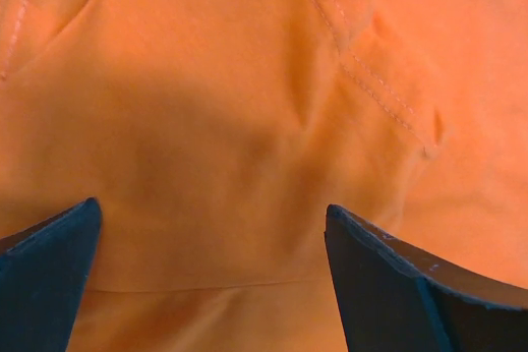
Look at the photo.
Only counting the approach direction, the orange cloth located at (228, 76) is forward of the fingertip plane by 0.05 metres.
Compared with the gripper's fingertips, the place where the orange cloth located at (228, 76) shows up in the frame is higher.
